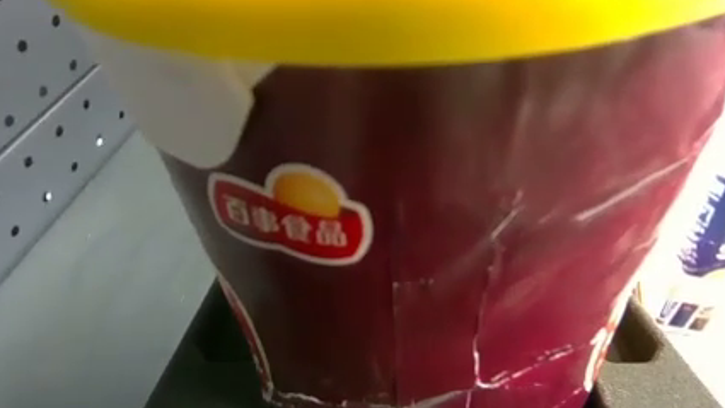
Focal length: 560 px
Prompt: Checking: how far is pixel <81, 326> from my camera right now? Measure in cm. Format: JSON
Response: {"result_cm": 26.6}

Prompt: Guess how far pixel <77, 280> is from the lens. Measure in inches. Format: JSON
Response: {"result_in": 11.3}

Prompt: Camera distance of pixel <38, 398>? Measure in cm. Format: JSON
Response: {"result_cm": 24.1}

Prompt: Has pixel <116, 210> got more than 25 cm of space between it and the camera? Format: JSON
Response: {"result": true}

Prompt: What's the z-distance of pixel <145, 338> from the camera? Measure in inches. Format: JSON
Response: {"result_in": 10.2}

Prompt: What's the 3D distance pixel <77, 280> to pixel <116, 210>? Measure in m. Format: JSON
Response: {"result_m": 0.051}

